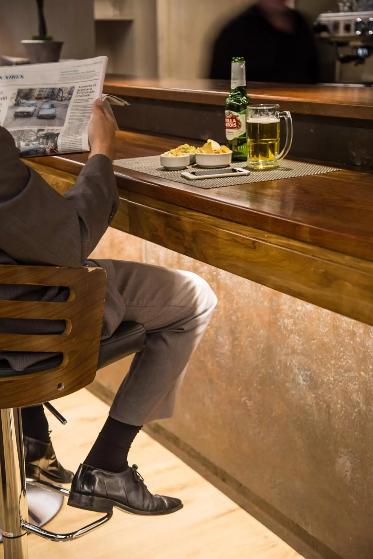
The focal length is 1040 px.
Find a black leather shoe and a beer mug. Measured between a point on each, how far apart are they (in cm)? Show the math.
Black leather shoe: pixel (117, 493), depth ≈ 217.1 cm
Beer mug: pixel (266, 136), depth ≈ 225.7 cm
Difference in the image plane ≈ 81.9 cm
Depth difference = 225.7 - 217.1 = 8.6 cm
Straight-line distance = √(difference in the image plane² + depth difference²) = √(81.9² + 8.6²) = 82.4 cm
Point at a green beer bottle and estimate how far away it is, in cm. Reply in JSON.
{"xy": [237, 111], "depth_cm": 237.0}
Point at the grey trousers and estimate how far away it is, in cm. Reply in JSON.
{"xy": [165, 335], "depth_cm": 215.9}
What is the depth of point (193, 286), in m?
2.164
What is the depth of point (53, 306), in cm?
184.6
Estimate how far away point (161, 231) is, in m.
2.172
